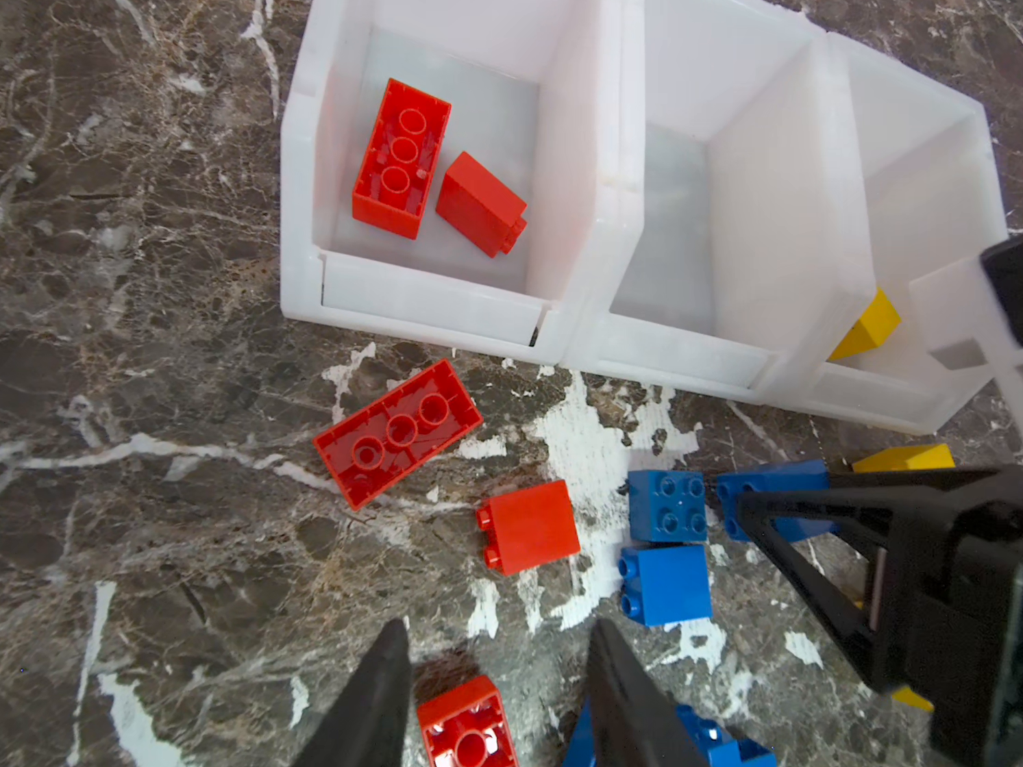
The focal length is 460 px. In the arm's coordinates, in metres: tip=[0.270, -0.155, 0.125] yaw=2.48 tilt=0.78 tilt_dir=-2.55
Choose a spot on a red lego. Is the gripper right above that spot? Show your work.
Red lego: pixel (470, 741)
Where the gripper would land: (412, 577)
Gap right in the picture ≈ 0.021 m
Gap up in the picture ≈ -0.055 m
Picture right, in the arm's axes = (cos(yaw), sin(yaw)) = (cos(2.48), sin(2.48)) = (-0.789, 0.614)
Picture up, in the arm's axes = (-sin(yaw), cos(yaw)) = (-0.614, -0.789)
Move = gap right · picture right + gap up · picture up = 0.021 · (-0.789, 0.614) + (-0.055) · (-0.614, -0.789) = (0.017, 0.056) m
New position = tip + move = (0.270, -0.155) + (0.017, 0.056) = (0.287, -0.099) m
Length of the move = √(0.017² + 0.056²) = 0.059 m
Lined up (within 0.02 m)? 0.059 ≥ 0.02, so no
